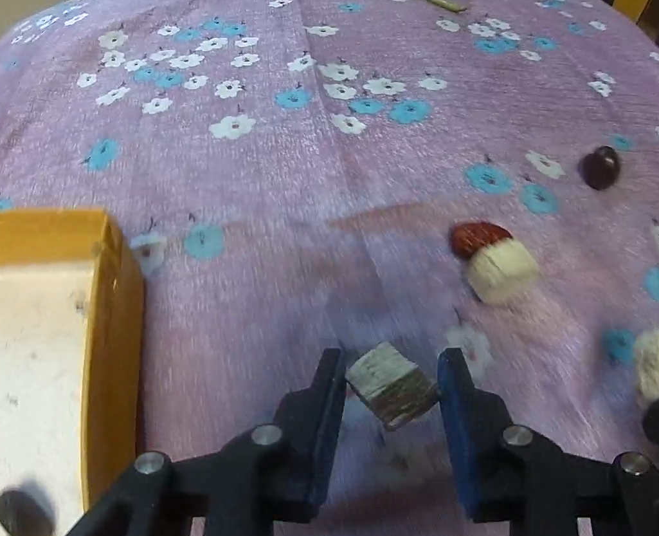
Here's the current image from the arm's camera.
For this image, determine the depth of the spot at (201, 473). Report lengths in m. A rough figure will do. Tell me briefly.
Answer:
The scene depth at the spot at (201, 473) is 0.07m.
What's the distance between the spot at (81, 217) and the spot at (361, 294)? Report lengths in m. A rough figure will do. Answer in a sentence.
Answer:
A straight line from the spot at (81, 217) to the spot at (361, 294) would be 0.12m long.
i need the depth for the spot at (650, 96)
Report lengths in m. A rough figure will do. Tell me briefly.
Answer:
The spot at (650, 96) is at a depth of 0.27m.
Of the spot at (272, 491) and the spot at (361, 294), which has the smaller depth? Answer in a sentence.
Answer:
Looking at the spot at (272, 491) and the spot at (361, 294), the camera sits closer to the spot at (272, 491).
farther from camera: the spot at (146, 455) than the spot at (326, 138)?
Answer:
no
